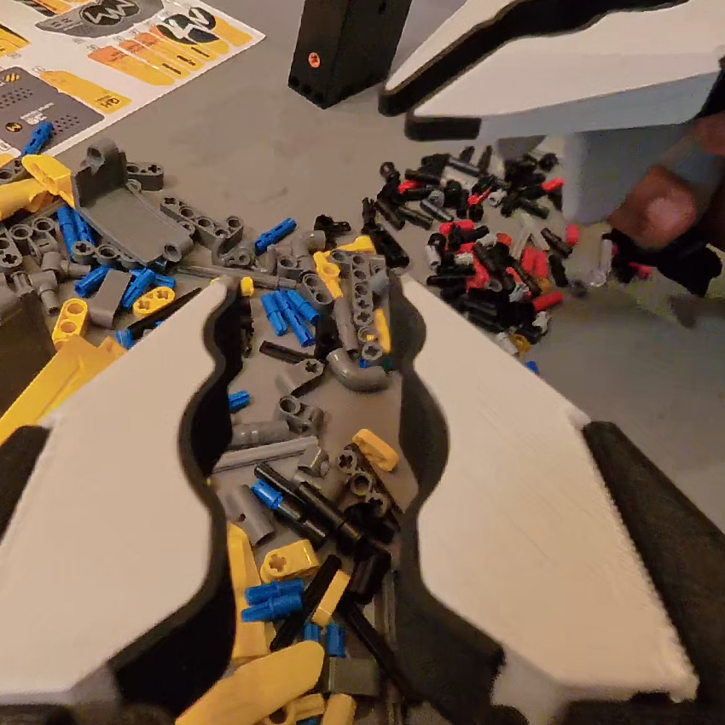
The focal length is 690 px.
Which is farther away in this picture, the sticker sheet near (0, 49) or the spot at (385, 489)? sticker sheet near (0, 49)
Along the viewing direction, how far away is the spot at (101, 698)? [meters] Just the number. 0.062
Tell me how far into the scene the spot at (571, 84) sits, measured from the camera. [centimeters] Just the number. 14.9
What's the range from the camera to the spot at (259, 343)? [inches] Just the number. 9.2
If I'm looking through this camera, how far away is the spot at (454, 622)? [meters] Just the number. 0.070
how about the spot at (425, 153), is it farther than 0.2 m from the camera Yes
